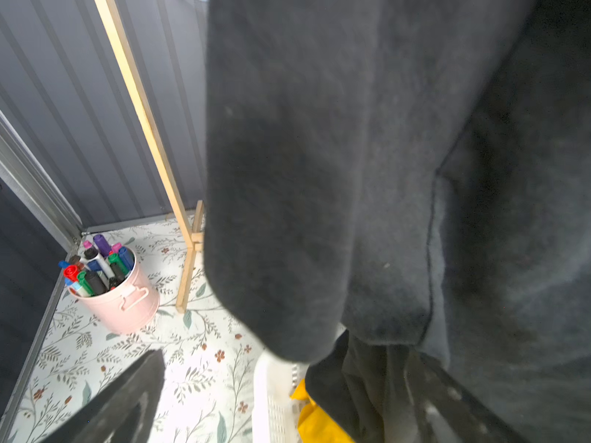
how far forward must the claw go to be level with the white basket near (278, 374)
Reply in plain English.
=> For the fingertips to be even with the white basket near (278, 374), the arm must advance 14 cm.
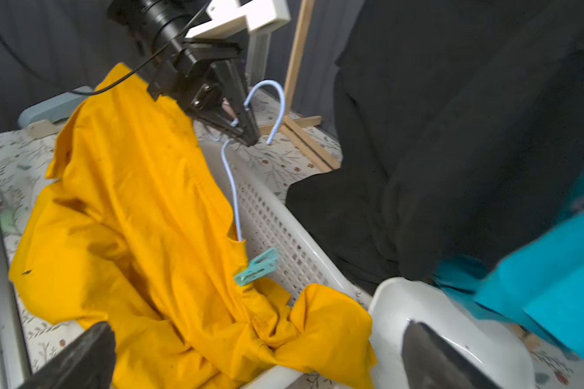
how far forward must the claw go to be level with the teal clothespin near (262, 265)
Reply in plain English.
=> For the fingertips to be even with the teal clothespin near (262, 265), the arm must advance 20 cm.
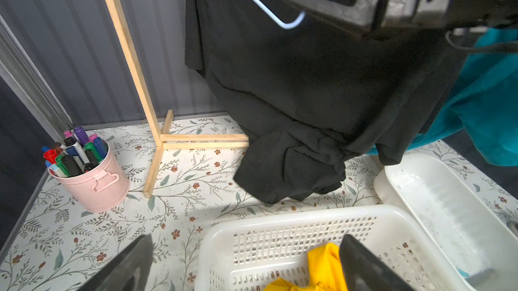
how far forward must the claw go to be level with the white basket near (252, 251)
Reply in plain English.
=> For the fingertips to be even with the white basket near (252, 251), the arm must advance 14 cm.
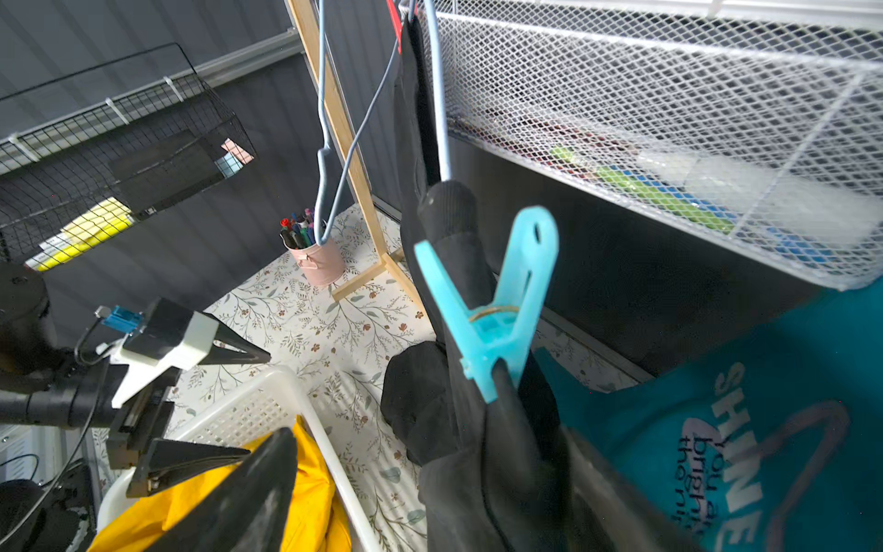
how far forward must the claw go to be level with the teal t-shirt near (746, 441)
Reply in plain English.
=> For the fingertips to be even with the teal t-shirt near (746, 441), the arm must advance 9 cm.
